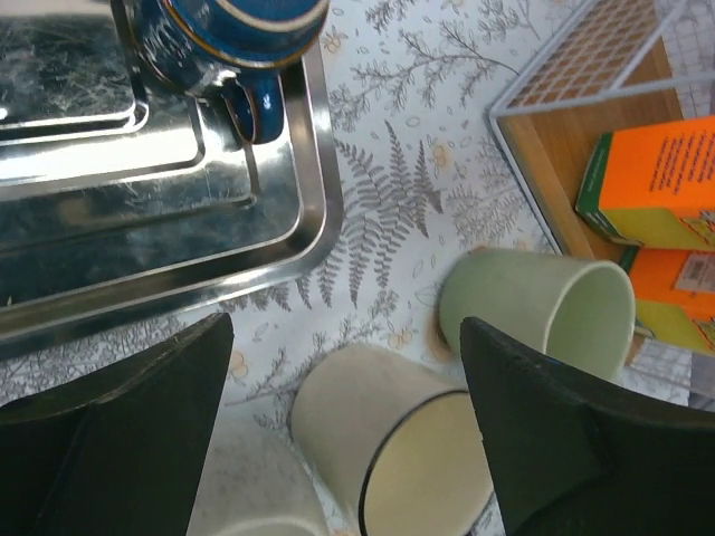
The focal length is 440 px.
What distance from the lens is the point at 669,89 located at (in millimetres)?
382

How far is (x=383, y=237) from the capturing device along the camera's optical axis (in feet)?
0.887

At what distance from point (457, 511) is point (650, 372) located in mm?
372

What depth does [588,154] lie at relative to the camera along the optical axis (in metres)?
0.336

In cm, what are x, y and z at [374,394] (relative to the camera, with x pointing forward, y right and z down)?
(20.9, 1.2, 5.8)

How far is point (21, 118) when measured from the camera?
173 millimetres

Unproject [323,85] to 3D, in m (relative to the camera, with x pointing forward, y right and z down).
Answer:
(0.224, -0.013, -0.096)

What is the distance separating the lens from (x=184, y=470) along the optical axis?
0.365 ft

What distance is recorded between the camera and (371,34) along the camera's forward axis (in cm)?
24.4

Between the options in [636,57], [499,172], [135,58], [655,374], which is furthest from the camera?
[655,374]

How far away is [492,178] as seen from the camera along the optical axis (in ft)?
1.010

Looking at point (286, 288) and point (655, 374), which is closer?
point (286, 288)

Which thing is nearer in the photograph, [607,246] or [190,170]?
[190,170]

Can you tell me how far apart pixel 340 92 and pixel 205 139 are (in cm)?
8.0

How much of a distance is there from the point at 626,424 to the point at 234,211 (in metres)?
0.194

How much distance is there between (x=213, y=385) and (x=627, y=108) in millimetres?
384

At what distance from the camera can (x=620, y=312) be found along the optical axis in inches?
10.51
